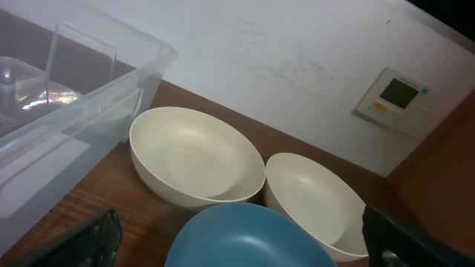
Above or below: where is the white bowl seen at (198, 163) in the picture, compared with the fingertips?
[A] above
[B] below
A
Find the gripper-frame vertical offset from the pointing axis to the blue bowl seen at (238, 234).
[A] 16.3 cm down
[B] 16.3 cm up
A
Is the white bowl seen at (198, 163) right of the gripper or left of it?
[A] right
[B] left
B
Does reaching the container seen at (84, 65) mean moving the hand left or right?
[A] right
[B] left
B
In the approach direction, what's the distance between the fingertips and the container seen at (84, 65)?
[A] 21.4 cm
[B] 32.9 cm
B
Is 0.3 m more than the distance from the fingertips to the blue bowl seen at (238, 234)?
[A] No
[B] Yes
B
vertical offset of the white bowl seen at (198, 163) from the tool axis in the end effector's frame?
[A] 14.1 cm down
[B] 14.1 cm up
A
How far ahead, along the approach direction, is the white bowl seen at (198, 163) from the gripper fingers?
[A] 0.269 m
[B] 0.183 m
A
